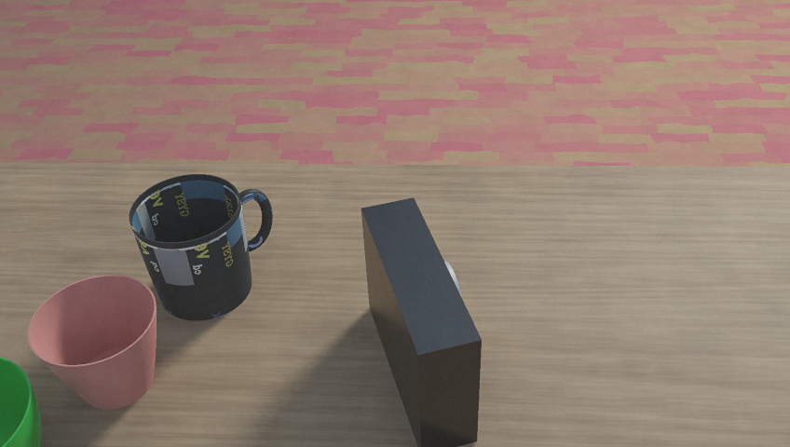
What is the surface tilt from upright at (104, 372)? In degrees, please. 12°
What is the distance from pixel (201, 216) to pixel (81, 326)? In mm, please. 146 mm
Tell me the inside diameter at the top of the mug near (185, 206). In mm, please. 90 mm
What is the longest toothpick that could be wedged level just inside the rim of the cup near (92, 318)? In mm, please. 91 mm
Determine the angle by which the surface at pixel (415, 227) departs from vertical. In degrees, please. 90°
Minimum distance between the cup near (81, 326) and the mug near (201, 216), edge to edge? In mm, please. 26 mm
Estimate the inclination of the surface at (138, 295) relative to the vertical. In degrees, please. 12°
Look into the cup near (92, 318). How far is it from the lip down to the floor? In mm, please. 67 mm
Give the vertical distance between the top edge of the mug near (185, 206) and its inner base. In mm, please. 93 mm
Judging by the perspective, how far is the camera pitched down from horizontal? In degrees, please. 40°
